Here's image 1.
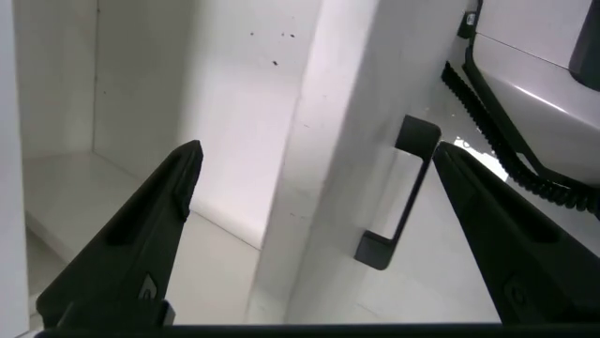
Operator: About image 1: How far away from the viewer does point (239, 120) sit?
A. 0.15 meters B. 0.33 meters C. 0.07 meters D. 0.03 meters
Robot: B
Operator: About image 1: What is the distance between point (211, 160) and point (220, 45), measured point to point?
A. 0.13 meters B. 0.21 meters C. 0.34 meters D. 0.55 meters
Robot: A
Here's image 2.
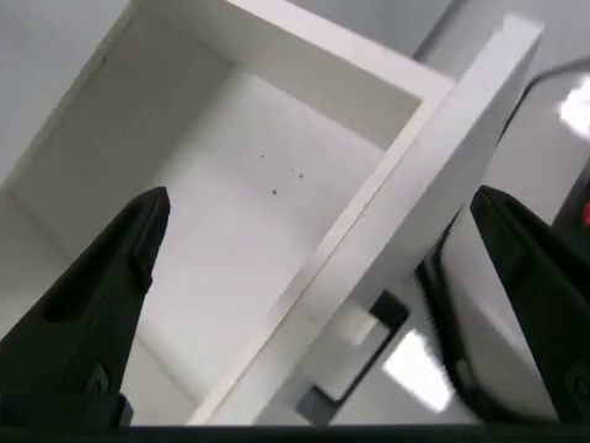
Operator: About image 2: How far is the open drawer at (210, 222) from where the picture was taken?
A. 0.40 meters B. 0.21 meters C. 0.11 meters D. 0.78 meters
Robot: A
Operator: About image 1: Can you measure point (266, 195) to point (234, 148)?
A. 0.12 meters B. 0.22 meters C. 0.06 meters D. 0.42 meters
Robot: C
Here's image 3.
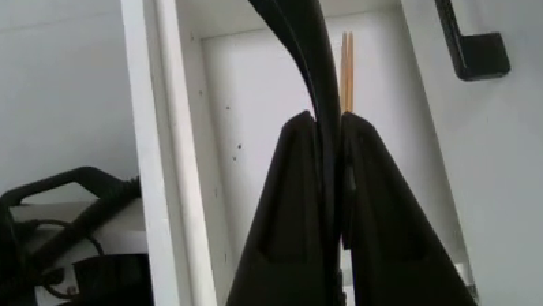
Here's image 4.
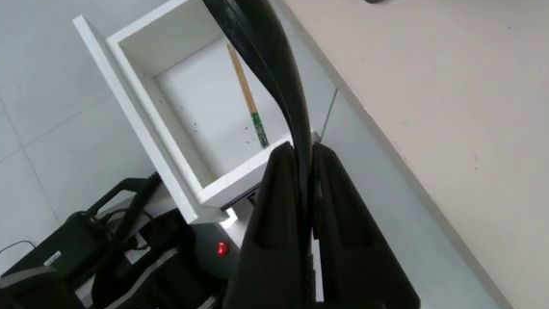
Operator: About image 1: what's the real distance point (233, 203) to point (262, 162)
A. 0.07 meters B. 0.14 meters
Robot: A
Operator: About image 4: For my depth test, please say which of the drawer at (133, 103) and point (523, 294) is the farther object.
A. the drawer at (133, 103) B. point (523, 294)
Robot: A
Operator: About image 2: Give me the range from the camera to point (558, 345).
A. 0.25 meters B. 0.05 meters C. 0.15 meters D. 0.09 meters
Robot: D
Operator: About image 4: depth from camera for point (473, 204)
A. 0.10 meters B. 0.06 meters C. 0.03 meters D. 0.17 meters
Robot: D
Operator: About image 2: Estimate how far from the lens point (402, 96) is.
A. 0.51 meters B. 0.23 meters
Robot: B
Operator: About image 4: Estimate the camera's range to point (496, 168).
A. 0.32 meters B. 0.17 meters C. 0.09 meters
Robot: B
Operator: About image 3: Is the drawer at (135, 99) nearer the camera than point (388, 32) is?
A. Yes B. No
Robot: A
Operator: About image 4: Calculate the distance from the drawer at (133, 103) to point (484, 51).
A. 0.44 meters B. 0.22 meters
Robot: A
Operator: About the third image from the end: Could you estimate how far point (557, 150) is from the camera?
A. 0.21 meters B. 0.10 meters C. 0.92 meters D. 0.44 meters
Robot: D
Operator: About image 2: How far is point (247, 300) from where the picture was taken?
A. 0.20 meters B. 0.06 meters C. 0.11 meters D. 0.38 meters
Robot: D
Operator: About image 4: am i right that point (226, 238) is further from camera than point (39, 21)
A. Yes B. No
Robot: B
